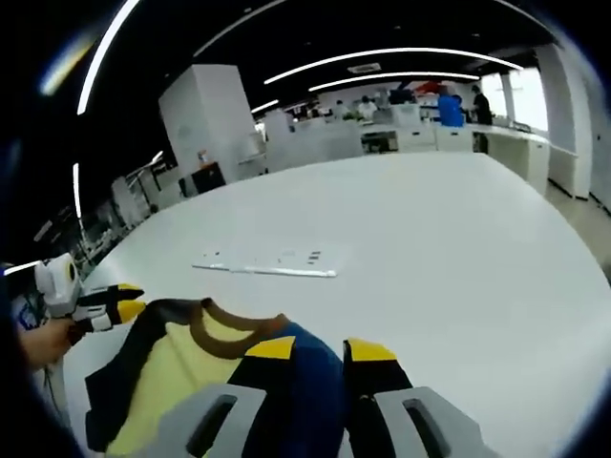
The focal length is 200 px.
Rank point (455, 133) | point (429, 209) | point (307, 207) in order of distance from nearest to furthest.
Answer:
point (429, 209) → point (307, 207) → point (455, 133)

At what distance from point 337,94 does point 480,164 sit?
525.3cm

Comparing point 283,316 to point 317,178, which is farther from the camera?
point 317,178

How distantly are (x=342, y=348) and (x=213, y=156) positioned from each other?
2.946 metres

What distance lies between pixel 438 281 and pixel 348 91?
5.649 meters

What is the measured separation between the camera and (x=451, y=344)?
12.0 centimetres

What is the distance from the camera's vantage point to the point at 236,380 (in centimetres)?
6.2

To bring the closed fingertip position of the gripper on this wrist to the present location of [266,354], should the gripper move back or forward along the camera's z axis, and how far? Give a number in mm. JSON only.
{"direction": "back", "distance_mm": 43}

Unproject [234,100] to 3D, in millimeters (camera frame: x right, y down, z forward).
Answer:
(-1313, -2323, 2445)

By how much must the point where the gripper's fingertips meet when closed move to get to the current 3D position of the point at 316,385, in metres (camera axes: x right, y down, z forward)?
(-0.011, 0.036, -0.017)

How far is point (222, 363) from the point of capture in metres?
0.148

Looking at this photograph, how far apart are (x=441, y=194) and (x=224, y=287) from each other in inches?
15.55

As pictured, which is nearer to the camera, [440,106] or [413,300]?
[413,300]

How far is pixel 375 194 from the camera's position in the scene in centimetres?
37.8

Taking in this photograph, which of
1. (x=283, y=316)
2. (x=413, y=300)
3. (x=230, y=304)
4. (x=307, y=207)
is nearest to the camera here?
(x=413, y=300)

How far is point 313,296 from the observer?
21.0cm

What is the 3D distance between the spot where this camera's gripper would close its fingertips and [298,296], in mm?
94

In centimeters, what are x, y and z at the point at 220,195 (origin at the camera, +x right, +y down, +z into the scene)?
(-43.1, -22.5, 81.8)

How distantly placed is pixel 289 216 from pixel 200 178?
8.134 feet

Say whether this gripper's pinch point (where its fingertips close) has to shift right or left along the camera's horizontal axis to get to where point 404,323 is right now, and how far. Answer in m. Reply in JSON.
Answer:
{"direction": "right", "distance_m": 0.064}

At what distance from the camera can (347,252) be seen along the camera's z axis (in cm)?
25.4

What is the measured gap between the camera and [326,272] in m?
0.235

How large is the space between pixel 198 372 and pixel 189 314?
0.082m

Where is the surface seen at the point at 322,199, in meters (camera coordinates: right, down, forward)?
(0.013, -0.095, 0.419)

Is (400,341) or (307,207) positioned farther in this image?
(307,207)

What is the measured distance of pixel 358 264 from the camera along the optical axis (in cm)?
23.0

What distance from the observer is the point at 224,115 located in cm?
234.1
